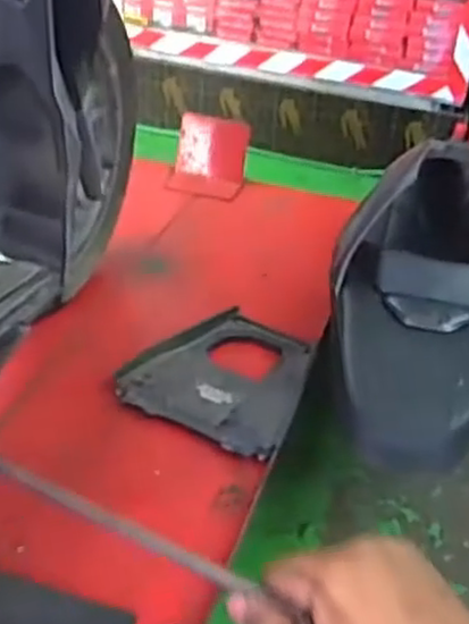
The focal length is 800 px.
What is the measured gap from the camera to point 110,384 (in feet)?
3.650

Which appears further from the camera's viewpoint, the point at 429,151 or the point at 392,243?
the point at 392,243

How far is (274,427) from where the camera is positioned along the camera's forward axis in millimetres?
1071

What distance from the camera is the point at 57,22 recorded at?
0.777m

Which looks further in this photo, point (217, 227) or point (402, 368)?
point (217, 227)

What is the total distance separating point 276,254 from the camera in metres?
1.512

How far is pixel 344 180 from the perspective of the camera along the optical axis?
2230mm

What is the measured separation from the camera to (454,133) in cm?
209.2

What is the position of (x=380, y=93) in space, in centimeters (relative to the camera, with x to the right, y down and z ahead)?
(37.4, -55.7, 204.2)

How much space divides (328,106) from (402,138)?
8.59 inches

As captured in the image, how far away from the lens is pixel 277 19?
2.123 m

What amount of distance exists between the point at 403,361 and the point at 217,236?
2.174 ft

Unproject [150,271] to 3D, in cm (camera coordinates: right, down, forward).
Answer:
(-16.6, -7.9, 158.4)

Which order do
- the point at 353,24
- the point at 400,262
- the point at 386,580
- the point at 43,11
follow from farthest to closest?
1. the point at 353,24
2. the point at 400,262
3. the point at 43,11
4. the point at 386,580

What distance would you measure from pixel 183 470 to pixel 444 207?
2.149 feet

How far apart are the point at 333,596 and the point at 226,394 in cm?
74.5

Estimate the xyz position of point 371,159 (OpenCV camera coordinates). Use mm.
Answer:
(373, -414, 2171)

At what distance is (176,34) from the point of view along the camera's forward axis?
221.2cm

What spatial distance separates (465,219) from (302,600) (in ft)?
3.433

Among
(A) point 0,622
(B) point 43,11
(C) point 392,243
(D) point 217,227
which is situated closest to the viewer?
(B) point 43,11

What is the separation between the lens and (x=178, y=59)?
222.2 centimetres

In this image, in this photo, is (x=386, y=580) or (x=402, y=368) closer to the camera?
(x=386, y=580)

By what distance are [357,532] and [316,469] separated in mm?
121
